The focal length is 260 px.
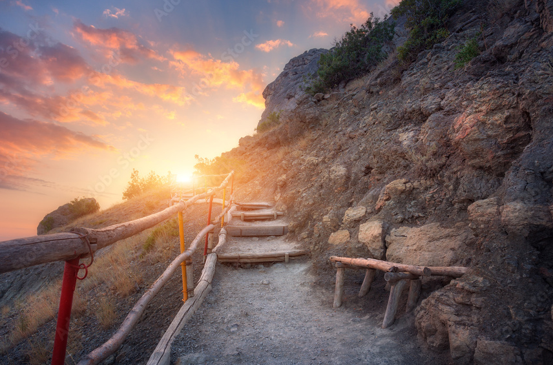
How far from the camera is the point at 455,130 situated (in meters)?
4.94

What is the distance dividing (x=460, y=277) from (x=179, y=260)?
12.6 feet

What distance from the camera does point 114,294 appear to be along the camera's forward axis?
5.88 m

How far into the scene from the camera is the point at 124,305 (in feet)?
17.4

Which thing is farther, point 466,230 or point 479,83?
point 479,83

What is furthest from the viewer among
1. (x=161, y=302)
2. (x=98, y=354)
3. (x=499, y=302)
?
(x=161, y=302)

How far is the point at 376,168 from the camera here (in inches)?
264

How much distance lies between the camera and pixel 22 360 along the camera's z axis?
4.46 metres

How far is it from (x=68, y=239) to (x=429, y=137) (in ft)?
19.7

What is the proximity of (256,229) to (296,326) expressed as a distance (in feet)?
14.0

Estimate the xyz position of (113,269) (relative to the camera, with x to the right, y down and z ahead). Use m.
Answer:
(-4.81, 2.55, 7.29)

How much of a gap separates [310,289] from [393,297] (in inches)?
74.7

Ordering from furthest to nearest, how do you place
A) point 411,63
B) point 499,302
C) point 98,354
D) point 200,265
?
point 411,63 > point 200,265 > point 499,302 > point 98,354

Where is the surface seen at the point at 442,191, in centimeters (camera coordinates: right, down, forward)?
(289, 17, 486)

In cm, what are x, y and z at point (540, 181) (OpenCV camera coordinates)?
(295, 0, 320)

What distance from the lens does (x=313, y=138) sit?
474 inches

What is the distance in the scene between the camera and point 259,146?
1803 centimetres

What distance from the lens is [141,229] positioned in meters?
2.80

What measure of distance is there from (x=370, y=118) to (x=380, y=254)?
16.4ft

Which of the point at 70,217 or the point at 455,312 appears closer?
the point at 455,312

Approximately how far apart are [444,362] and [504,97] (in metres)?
3.92

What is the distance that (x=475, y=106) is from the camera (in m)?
4.76

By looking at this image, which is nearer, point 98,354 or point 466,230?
point 98,354
